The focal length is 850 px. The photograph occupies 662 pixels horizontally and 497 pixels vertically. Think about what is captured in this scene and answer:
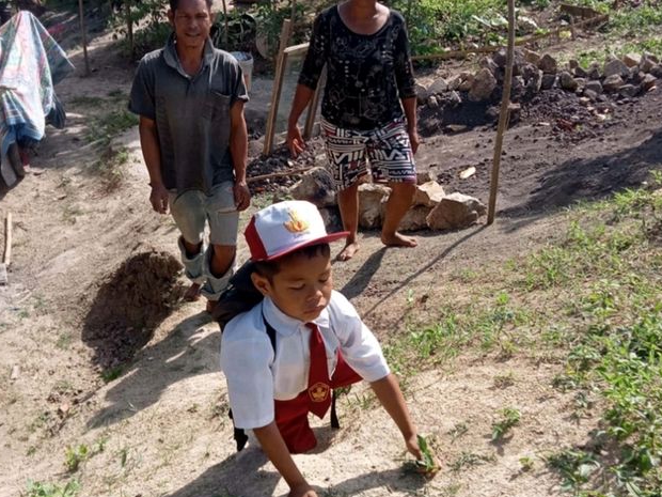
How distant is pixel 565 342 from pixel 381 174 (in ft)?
6.12

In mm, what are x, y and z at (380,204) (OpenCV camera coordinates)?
(351, -310, 6033)

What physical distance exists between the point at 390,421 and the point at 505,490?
0.67 m

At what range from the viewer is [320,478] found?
311cm

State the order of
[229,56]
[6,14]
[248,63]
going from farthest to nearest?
1. [6,14]
2. [248,63]
3. [229,56]

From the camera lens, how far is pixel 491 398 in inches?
132

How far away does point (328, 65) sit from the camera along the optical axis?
4981 mm

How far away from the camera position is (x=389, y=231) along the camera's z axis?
5442 mm

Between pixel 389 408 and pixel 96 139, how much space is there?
6.78 m

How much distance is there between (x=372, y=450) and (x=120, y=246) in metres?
4.01

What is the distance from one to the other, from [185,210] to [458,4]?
25.8ft

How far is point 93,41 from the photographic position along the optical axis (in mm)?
13042

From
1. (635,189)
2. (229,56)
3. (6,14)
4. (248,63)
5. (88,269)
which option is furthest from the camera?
(6,14)

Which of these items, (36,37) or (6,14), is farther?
(6,14)

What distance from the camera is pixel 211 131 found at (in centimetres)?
455

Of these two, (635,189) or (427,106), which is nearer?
(635,189)

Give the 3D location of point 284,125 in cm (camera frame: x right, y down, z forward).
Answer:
(-48, -127, 883)

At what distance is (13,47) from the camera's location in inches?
354

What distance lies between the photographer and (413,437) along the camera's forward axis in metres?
3.01

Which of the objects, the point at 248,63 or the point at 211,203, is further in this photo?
the point at 248,63

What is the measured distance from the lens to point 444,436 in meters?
3.23

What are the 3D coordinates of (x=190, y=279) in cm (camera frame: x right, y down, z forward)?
(-86, 19, 523)

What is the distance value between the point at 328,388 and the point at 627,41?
7844 mm
